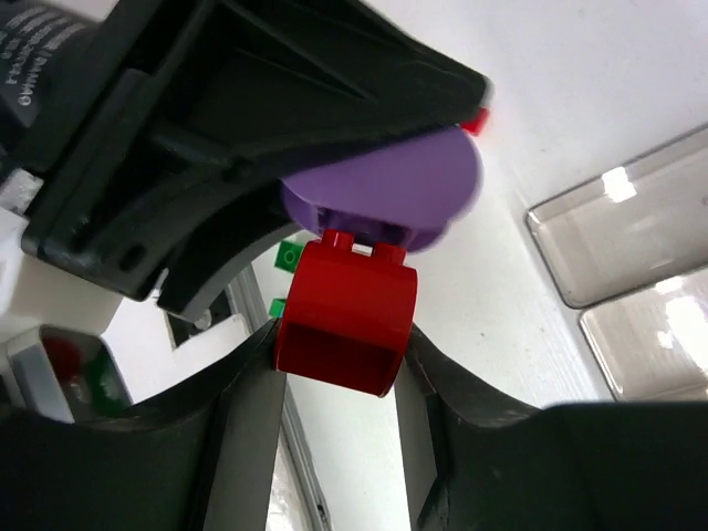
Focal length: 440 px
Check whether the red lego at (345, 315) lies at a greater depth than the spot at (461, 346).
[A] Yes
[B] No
B
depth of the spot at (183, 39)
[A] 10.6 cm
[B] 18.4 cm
A
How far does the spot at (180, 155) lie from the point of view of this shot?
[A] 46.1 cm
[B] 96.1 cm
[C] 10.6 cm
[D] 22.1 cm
C
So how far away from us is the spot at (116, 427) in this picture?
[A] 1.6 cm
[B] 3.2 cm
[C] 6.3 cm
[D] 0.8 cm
C
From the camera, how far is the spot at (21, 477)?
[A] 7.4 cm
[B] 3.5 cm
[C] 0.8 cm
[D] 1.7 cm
B
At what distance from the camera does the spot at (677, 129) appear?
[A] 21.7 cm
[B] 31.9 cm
B
